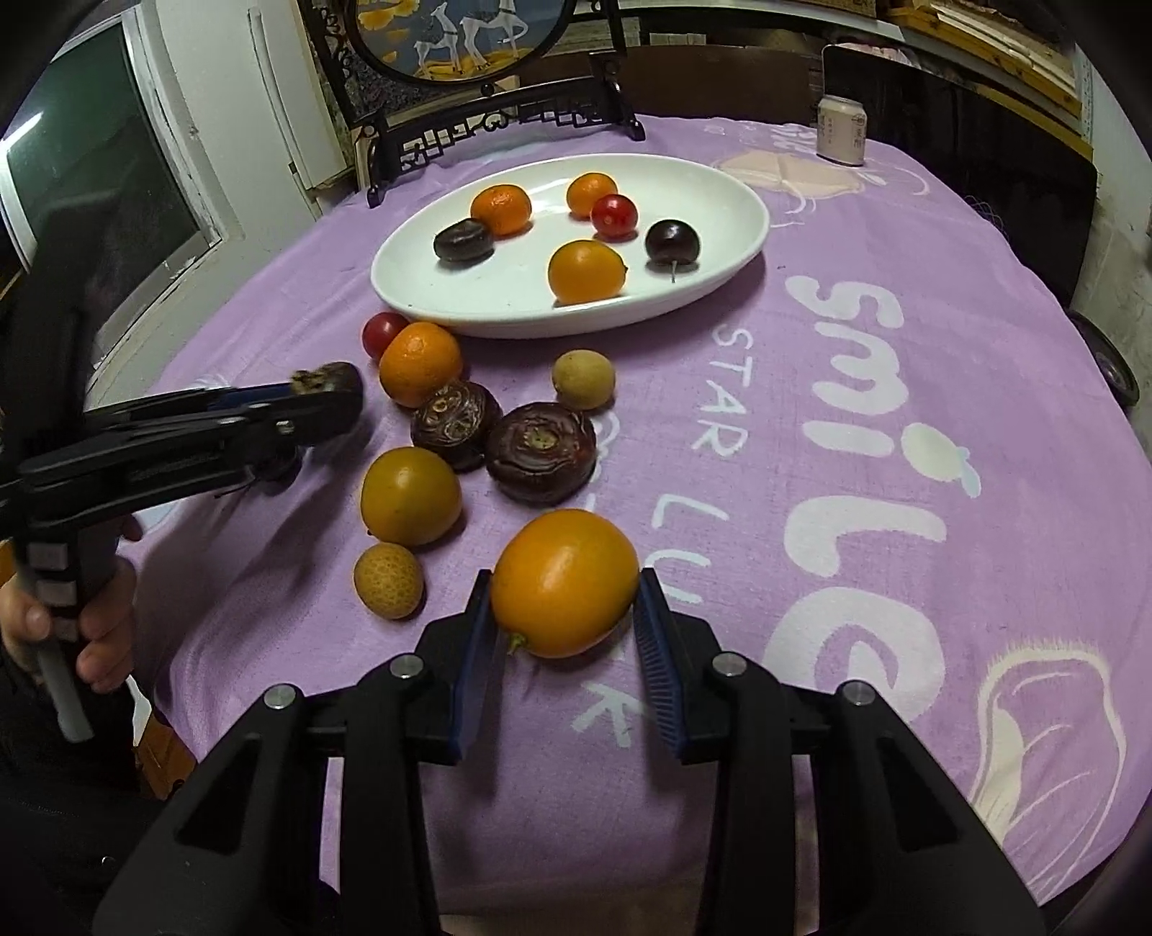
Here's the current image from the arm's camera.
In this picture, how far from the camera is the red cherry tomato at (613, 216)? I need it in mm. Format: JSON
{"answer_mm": 243}
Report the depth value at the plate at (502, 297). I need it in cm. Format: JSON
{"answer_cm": 23.9}
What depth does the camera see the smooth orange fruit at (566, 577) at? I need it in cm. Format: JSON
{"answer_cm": 10.0}
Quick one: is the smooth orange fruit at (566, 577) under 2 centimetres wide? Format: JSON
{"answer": false}
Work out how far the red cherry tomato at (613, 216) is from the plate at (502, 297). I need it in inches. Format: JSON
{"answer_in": 3.5}
